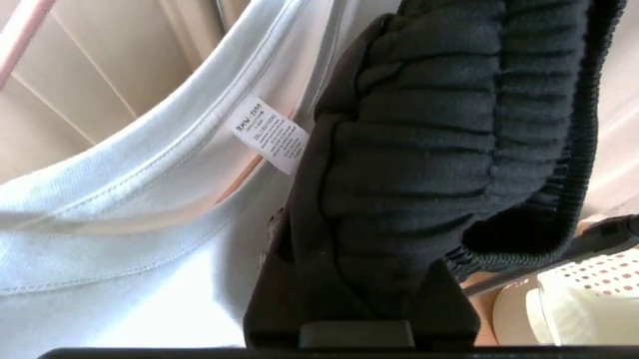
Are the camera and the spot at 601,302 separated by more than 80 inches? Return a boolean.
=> False
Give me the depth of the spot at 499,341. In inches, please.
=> ~36.4 inches
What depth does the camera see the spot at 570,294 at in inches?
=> ~40.4 inches
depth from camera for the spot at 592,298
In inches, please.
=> ~38.6 inches
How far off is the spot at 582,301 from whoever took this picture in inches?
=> ~39.6 inches
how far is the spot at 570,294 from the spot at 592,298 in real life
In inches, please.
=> ~2.2 inches
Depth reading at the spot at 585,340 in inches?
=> ~38.6 inches
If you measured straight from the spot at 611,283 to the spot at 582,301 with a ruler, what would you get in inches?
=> ~5.6 inches
